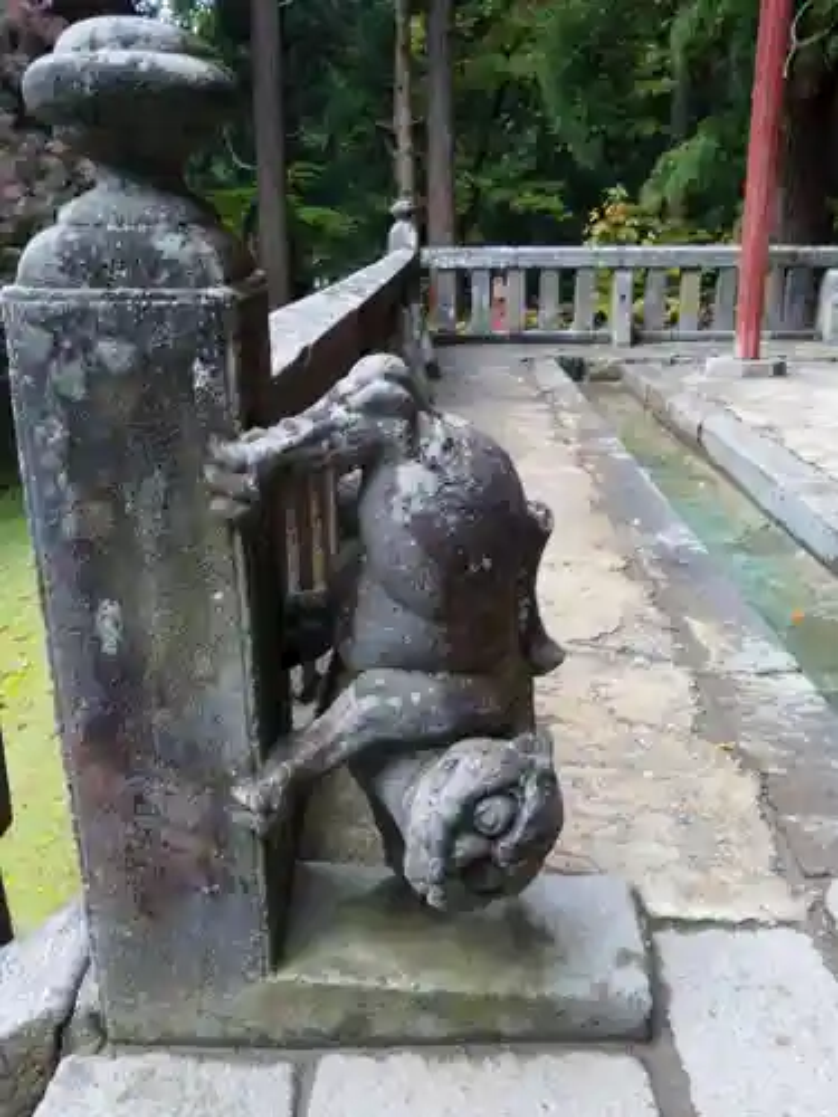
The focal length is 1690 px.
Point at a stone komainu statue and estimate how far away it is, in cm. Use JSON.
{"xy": [419, 637], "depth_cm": 176.9}
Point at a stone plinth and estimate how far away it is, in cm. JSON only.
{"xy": [452, 968], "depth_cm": 188.3}
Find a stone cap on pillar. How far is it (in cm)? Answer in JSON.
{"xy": [135, 157], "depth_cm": 165.4}
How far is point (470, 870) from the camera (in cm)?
176.1
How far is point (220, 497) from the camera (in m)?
1.70
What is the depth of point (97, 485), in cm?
170.3
